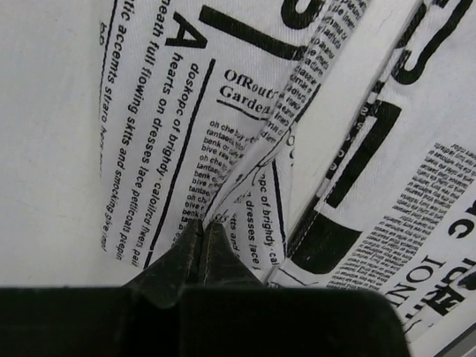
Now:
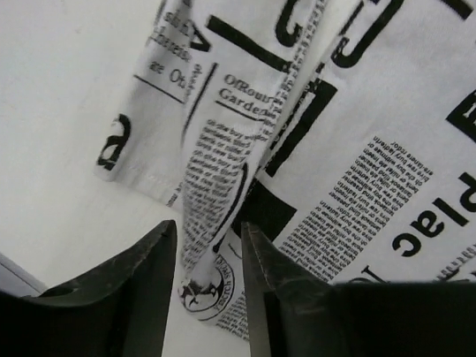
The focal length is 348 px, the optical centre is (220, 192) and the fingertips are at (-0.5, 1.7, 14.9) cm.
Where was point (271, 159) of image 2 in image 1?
[332, 190]
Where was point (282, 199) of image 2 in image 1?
[348, 226]
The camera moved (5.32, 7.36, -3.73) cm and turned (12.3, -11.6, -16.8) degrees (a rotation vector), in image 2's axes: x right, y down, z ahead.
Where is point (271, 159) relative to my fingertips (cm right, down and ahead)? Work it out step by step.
Same point in image 1: (332, 190)
Lens distortion: small
Corrected for the turn = (332, 190) rotated by (-12.3, 11.6, 16.8) degrees = (404, 317)
Parallax in y = 317 - 159 = 158 px
Pixels from centre = 317 - 192 = 125 px
Depth = (focal length * move down - pixels from centre * move ahead) / parallax = (348 * 7.36 - 125 * (-3.73)) / 158 = (2561.28 - (-466.25)) / 158 = 3027.53 / 158 = 19.2 cm
Right of the camera = (x - centre x) * depth / focal length = (271 - 220) * 19.2 / 348 = 2.8 cm
Down from the camera = (y - centre y) * depth / focal length = (159 - 192) * 19.2 / 348 = -1.8 cm
Offset = (right, down, depth) - fingertips = (2.8, -1.8, 19.2) - (-0.5, 1.7, 14.9) = (3.3, -3.5, 4.3) cm
Between the fingers? no
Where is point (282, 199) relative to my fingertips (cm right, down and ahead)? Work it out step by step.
Same point in image 1: (348, 226)
Lens distortion: small
Corrected for the turn = (348, 226) rotated by (-12.3, 11.6, 16.8) degrees = (415, 365)
Parallax in y = 365 - 199 = 166 px
Pixels from centre = 365 - 192 = 173 px
Depth = (focal length * move down - pixels from centre * move ahead) / parallax = (348 * 7.36 - 173 * (-3.73)) / 166 = (2561.28 - (-645.29)) / 166 = 3206.57 / 166 = 19.3 cm
Right of the camera = (x - centre x) * depth / focal length = (282 - 220) * 19.3 / 348 = 3.4 cm
Down from the camera = (y - centre y) * depth / focal length = (199 - 192) * 19.3 / 348 = 0.4 cm
Offset = (right, down, depth) - fingertips = (3.4, 0.4, 19.3) - (-0.5, 1.7, 14.9) = (3.9, -1.3, 4.4) cm
Between the fingers? no
